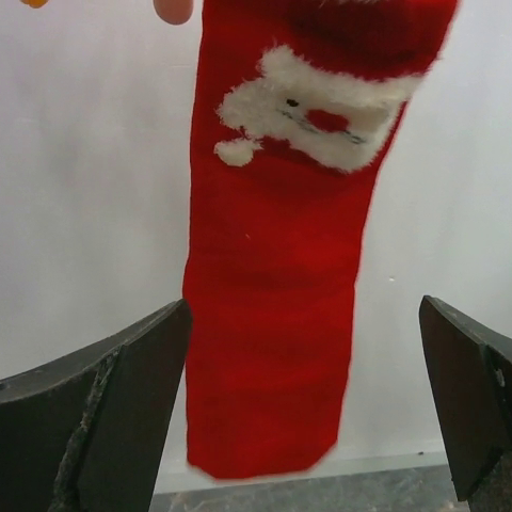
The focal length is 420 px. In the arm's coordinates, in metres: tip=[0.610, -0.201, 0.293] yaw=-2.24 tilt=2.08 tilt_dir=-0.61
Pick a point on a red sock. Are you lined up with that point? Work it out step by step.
Red sock: pixel (307, 82)
Going straight down, the gripper lands at: (305, 309)
Error right in the picture ≈ -0.007 m
Error up in the picture ≈ -0.017 m (measured parallel to the ground, though from here the point appears above the landing spot)
Picture right, in the arm's axes = (cos(yaw), sin(yaw)) = (cos(-2.24), sin(-2.24)) = (-0.620, -0.784)
Picture up, in the arm's axes = (-sin(yaw), cos(yaw)) = (0.784, -0.620)
Move = error right × picture right + error up × picture up = -0.007 × (-0.620, -0.784) + (-0.017) × (0.784, -0.620) = (-0.009, 0.016) m
Goal = tip + move = (0.610, -0.201) + (-0.009, 0.016) = (0.601, -0.185) m
Length of the move = √((-0.009)² + 0.016²) = 0.018 m
Lined up (within 0.02 m)? 0.018 < 0.02, so yes
